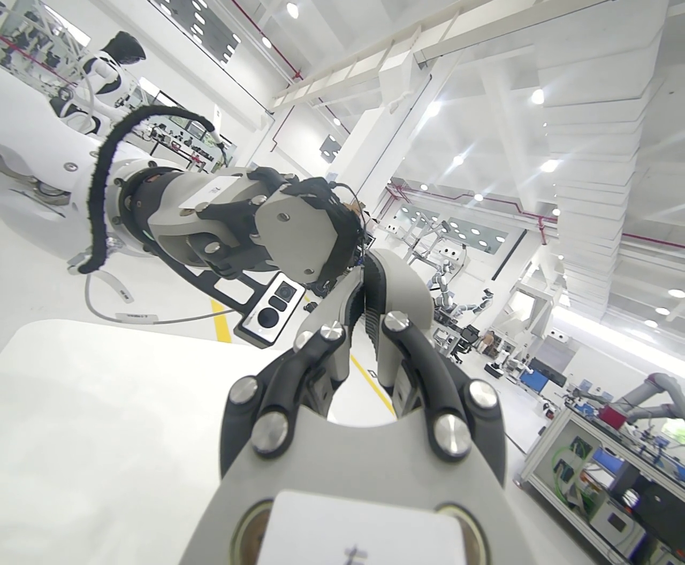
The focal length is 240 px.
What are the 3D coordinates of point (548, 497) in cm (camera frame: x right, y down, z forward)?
(170.7, 214.2, 218.4)

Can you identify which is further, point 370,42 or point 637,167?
point 370,42

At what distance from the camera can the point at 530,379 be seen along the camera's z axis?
678.6 cm

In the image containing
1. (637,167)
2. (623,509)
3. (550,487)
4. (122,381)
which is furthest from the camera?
(637,167)

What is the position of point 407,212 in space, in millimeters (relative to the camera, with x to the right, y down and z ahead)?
(1418, -1657, 7638)

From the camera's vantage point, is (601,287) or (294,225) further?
(601,287)

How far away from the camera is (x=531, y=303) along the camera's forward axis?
269.79 inches

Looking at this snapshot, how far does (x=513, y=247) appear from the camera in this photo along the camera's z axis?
23.093 feet

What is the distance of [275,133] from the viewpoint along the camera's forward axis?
281.97 inches

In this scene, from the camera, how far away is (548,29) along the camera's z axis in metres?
3.389

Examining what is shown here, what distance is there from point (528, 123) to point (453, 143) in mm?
1703

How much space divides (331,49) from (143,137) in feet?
19.209

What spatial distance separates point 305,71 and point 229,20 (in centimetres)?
205.8

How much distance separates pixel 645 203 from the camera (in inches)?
184.41

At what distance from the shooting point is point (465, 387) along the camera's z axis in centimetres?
6.8

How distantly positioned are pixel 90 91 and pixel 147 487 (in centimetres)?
280.0

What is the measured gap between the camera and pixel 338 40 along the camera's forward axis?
5.820 metres

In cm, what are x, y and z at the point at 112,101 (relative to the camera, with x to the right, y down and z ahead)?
(-208.6, -135.9, 197.8)

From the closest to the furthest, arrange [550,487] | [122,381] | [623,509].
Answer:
[122,381] → [623,509] → [550,487]

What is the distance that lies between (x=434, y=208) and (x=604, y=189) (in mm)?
3912

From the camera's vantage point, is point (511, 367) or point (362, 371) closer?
point (362, 371)

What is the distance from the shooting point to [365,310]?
116 millimetres

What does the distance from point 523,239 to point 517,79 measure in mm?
4285
